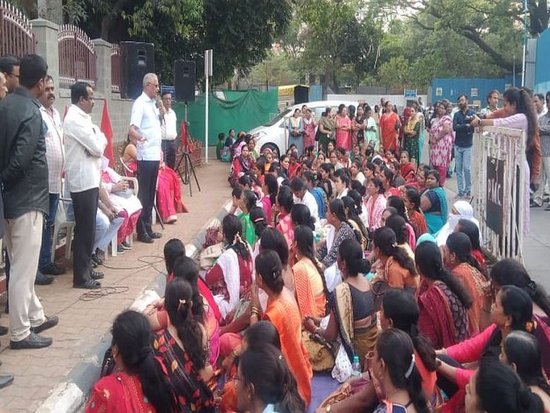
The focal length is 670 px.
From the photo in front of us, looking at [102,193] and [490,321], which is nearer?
[490,321]

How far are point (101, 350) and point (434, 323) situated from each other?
233 cm

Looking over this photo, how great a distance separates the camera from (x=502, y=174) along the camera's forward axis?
20.9ft

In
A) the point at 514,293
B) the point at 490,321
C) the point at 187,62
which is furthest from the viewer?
the point at 187,62

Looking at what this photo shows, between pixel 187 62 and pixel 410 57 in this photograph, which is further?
pixel 410 57

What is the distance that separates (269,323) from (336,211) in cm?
282

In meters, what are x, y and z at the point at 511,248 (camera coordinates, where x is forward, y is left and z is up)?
(6.28, -2.22, -0.39)

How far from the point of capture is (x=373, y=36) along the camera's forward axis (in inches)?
1452

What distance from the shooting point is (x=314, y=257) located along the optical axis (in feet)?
16.4

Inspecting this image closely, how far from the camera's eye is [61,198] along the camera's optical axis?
6.41 m

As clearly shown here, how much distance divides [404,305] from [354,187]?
5.20 metres

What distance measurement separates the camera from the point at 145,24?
15.3 meters

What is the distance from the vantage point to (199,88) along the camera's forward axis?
2061 cm

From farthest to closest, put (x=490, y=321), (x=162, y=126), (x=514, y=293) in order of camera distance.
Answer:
1. (x=162, y=126)
2. (x=490, y=321)
3. (x=514, y=293)

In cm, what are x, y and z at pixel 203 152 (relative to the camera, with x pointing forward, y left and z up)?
(2004, 213, 160)

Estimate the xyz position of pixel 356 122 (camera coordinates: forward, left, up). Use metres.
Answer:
(15.32, -1.85, 1.90)

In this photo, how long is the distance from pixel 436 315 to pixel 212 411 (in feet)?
4.39

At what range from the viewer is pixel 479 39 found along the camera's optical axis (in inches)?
1222

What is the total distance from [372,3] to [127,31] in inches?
682

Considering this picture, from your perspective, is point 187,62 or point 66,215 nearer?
point 66,215

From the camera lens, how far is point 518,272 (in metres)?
3.55

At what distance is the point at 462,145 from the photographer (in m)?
11.7

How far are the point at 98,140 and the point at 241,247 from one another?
1.65 meters
